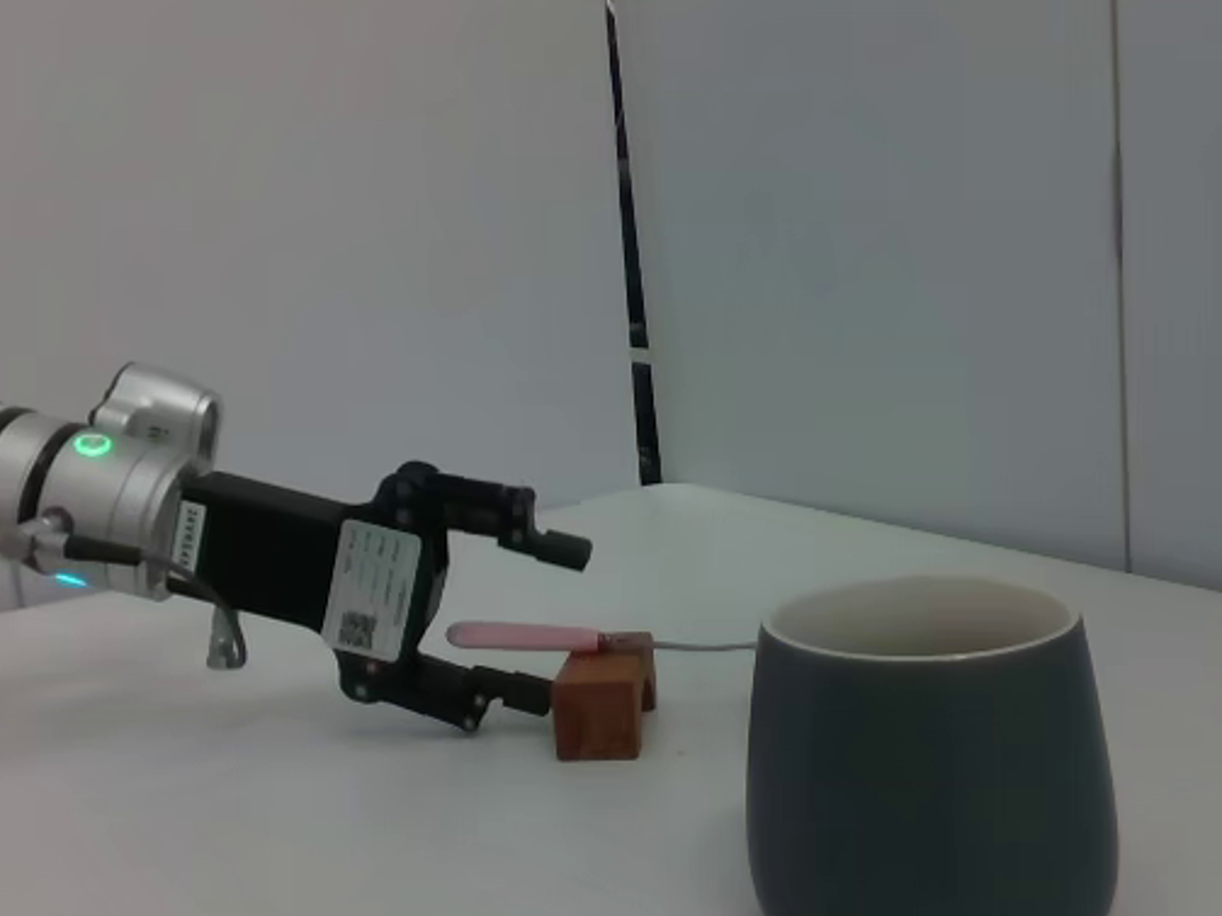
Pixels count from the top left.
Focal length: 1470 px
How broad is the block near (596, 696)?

around 3.3 cm

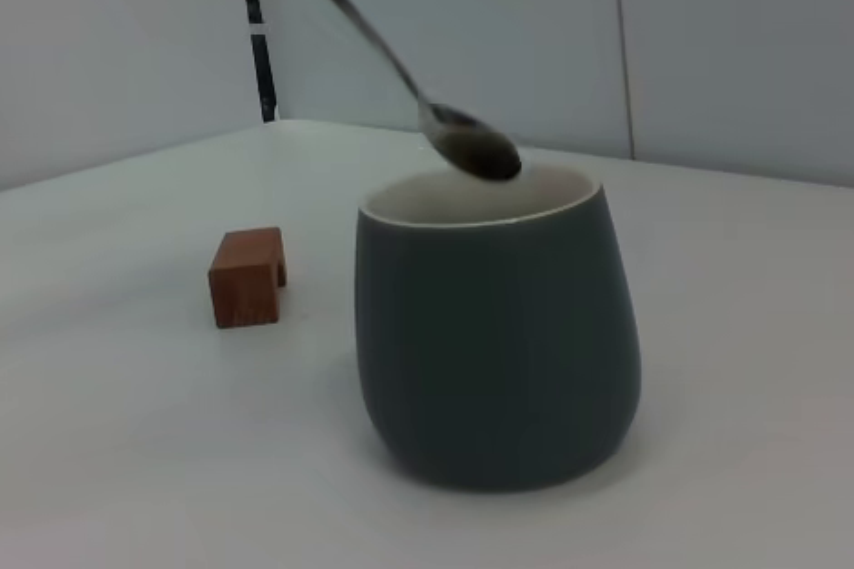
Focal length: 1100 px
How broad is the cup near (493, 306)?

around 9.3 cm

